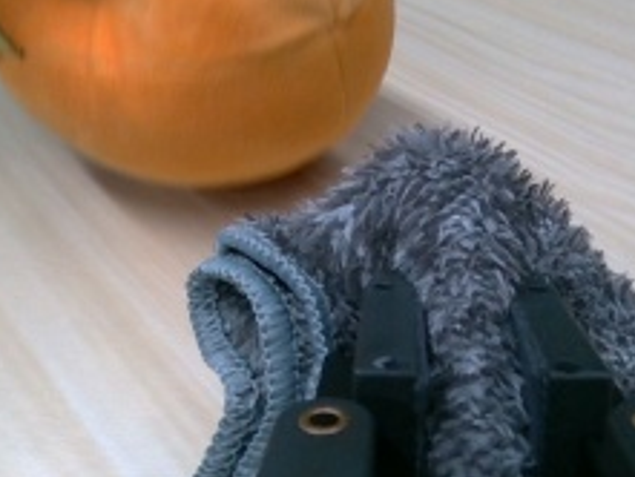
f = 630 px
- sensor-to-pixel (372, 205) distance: 113 millimetres
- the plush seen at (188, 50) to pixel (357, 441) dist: 167 millimetres
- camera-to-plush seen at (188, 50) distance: 204 millimetres
